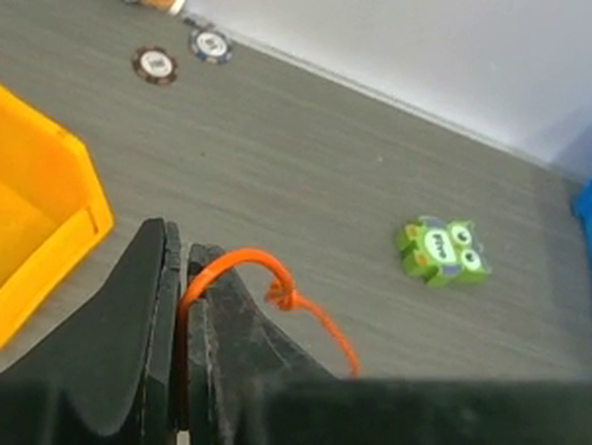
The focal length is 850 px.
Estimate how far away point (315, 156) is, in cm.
71.4
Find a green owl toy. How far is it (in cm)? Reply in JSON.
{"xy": [441, 251], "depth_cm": 67.1}
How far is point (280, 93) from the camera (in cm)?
74.5
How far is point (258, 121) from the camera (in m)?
0.72
